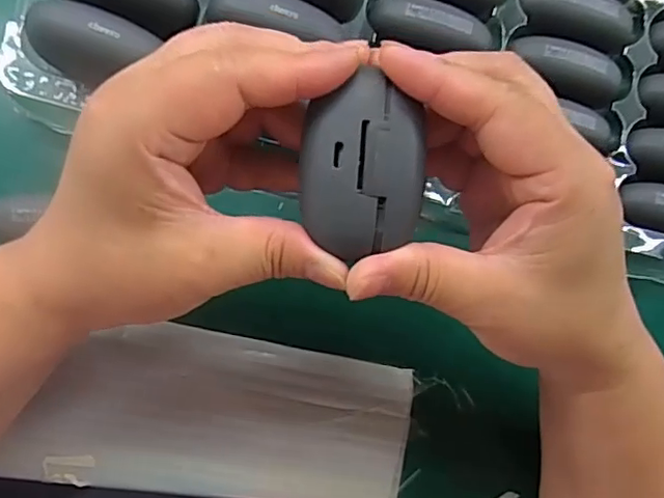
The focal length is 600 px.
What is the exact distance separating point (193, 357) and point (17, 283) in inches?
4.14

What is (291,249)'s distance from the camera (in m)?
0.224

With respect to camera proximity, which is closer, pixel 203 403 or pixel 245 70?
pixel 245 70

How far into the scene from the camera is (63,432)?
11.61 inches

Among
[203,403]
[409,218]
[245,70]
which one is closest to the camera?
[245,70]

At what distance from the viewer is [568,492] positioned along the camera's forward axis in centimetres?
27.5

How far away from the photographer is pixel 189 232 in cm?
21.4

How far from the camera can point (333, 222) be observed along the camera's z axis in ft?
0.726

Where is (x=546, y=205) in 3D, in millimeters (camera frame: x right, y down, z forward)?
(75, -14, 213)

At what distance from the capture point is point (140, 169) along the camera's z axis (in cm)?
20.4

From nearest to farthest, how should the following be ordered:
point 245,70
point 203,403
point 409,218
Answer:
1. point 245,70
2. point 409,218
3. point 203,403

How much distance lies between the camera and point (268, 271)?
0.226m

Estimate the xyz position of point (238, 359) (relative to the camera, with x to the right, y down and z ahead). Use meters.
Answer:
(-0.050, 0.060, 0.316)

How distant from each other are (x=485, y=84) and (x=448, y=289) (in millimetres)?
72

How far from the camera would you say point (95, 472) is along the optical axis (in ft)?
0.979

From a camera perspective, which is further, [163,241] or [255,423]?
[255,423]

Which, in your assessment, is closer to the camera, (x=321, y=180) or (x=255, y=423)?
(x=321, y=180)

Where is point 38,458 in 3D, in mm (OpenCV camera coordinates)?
(-146, 105, 292)

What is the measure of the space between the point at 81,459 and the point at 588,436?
0.245 metres

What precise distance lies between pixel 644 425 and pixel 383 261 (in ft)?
0.436

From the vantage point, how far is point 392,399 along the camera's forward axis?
1.044 feet

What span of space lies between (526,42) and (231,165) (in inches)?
7.15

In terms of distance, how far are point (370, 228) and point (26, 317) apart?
133 mm
